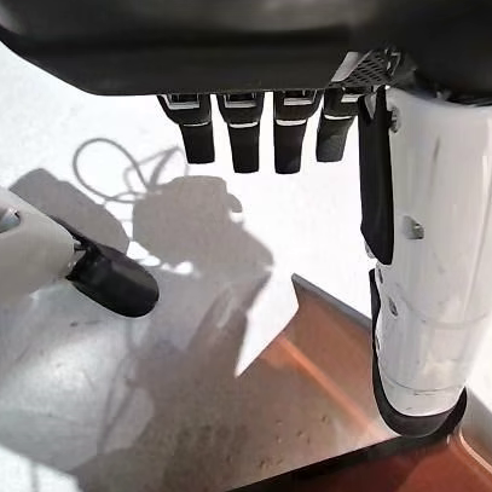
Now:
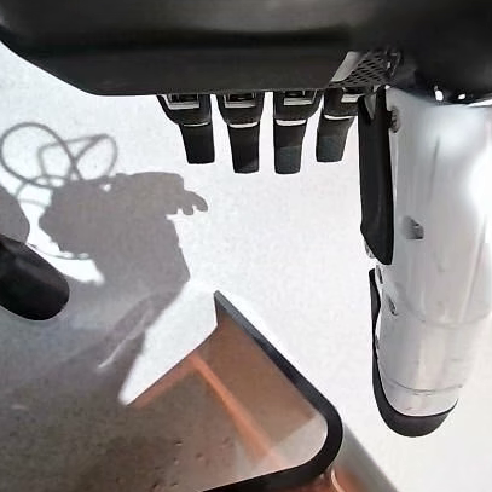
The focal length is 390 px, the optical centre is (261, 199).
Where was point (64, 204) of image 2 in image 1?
[143, 208]
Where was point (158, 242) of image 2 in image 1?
[232, 233]
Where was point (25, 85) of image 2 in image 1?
[93, 104]
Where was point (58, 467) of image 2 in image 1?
[174, 449]
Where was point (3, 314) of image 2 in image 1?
[107, 315]
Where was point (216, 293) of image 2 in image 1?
[294, 276]
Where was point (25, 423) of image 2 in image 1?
[140, 412]
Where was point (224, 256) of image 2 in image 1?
[295, 240]
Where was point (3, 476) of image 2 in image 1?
[127, 461]
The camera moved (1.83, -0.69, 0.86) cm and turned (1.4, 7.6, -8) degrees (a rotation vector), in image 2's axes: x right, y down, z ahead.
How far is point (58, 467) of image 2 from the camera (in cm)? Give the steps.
Same point in image 1: (174, 449)
Lens distortion: small
Corrected for the turn = (174, 449) rotated by (-1.4, -7.6, 8) degrees = (78, 455)
Parallax in x = 78 - 58 = 20 px
Pixels from centre = 78 - 261 = -183 px
Depth = (focal length * move right - pixels from centre * move ahead) / parallax = (390 * 1.83 - (-183) * 0.86) / 20 = (713.7 - (-157.38)) / 20 = 871.08 / 20 = 43.6 cm
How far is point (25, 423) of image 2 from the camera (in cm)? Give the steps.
Same point in image 1: (140, 412)
Lens distortion: small
Corrected for the turn = (140, 412) rotated by (-1.4, -7.6, 8) degrees = (46, 413)
Parallax in x = 46 - 25 = 21 px
Pixels from centre = 46 - 261 = -215 px
Depth = (focal length * move right - pixels from centre * move ahead) / parallax = (390 * 1.83 - (-215) * 0.86) / 21 = (713.7 - (-184.9)) / 21 = 898.6 / 21 = 42.8 cm
